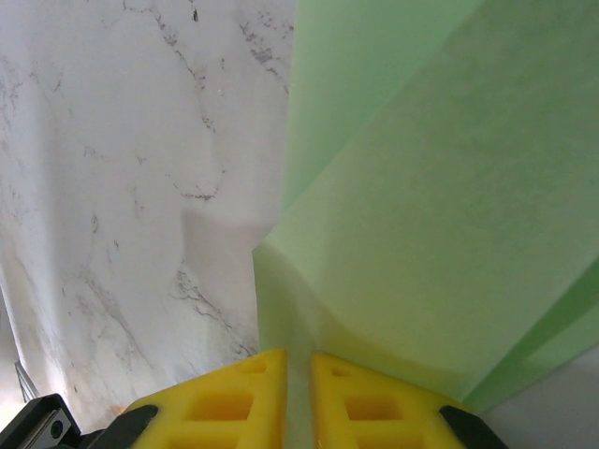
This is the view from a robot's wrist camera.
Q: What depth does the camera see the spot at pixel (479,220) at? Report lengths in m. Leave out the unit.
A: 0.060
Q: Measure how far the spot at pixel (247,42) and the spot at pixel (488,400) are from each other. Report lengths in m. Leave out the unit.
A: 0.091
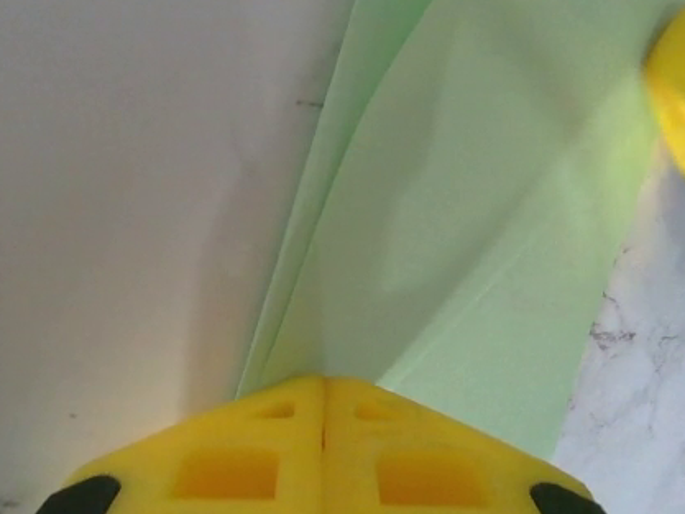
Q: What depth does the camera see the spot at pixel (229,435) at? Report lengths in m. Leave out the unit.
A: 0.074
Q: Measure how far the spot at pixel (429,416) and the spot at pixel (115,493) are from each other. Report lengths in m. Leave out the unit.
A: 0.037
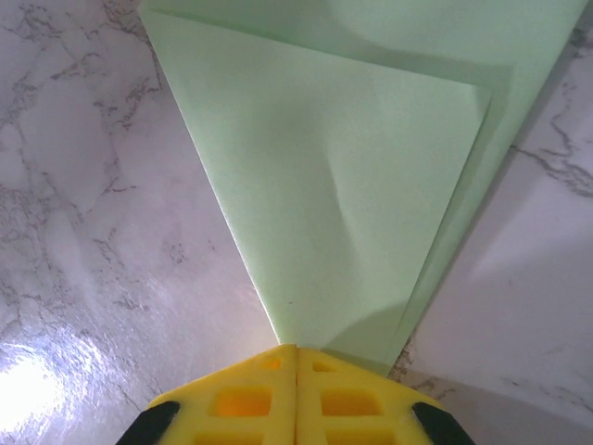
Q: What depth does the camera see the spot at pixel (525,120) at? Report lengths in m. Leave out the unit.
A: 0.070
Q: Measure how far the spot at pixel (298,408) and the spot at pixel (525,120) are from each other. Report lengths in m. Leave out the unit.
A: 0.068
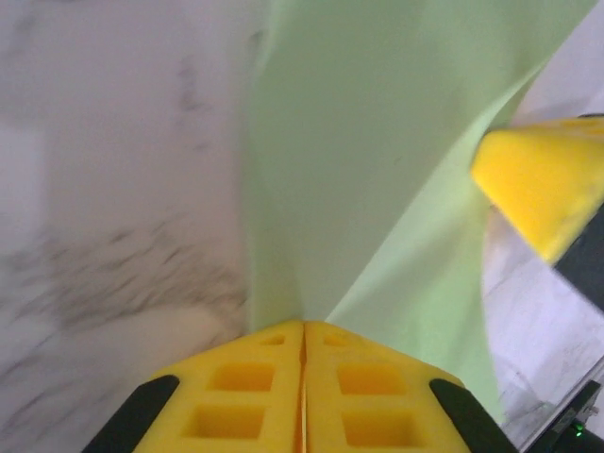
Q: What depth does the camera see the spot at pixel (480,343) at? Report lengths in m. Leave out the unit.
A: 0.173
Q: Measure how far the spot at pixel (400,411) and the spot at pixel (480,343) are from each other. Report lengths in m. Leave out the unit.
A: 0.138
